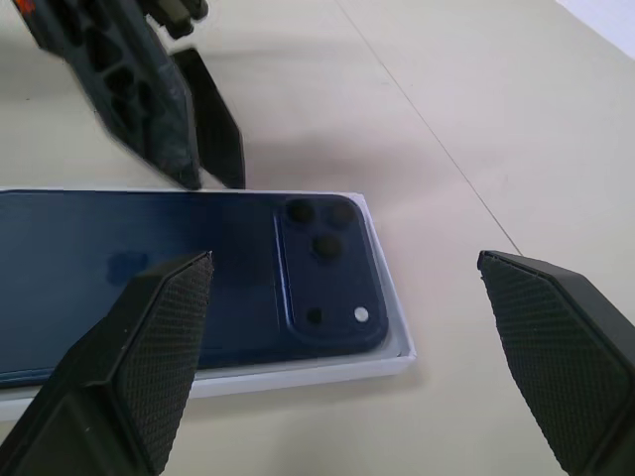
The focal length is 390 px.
Prompt: In terms of depth, which comes first from the camera: point <351, 18> or point <337, 386>? Return JSON.
Response: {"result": "point <337, 386>"}

Prompt: what is distance between point <412, 125> and point <571, 459>
Use cm. Return JSON.
Response: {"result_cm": 24.9}

Prompt: Work out whether point <571, 459> or point <268, 445> is the more distant one. Return JSON.
Response: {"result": "point <268, 445>"}

